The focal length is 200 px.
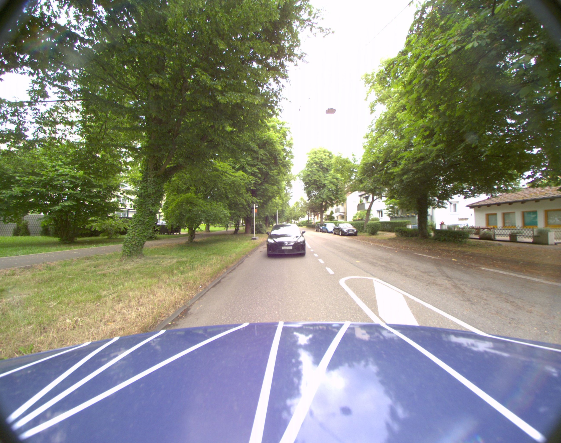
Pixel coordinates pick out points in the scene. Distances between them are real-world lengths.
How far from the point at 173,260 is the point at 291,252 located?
4653 mm

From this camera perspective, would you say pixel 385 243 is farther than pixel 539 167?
Yes

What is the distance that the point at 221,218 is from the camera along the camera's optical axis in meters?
10.8

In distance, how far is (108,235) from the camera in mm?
16553

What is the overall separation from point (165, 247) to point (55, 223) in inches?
371

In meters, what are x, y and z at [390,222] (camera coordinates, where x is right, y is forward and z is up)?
(13.49, 24.43, 0.16)

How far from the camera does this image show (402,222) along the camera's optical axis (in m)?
22.3

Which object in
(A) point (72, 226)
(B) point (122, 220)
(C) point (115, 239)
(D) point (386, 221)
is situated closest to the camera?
(A) point (72, 226)

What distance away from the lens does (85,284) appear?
456cm

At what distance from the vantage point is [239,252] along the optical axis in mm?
10341

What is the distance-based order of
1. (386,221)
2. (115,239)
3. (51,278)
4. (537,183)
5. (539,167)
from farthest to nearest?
(386,221)
(115,239)
(537,183)
(539,167)
(51,278)

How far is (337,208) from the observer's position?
49025 millimetres

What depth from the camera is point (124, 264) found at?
6.25m

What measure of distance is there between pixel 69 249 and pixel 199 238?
8.46 metres

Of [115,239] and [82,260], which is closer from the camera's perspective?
[82,260]

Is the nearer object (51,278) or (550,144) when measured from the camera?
(51,278)

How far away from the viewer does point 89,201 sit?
12.7 metres

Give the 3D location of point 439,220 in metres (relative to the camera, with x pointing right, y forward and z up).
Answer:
(16.82, 21.04, 0.30)

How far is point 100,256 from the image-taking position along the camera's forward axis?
860 centimetres

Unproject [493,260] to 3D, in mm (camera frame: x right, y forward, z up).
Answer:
(8604, 7991, -1509)

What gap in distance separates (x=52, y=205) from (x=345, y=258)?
16455 mm

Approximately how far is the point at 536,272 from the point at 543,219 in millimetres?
11758

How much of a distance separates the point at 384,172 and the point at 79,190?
2008 centimetres
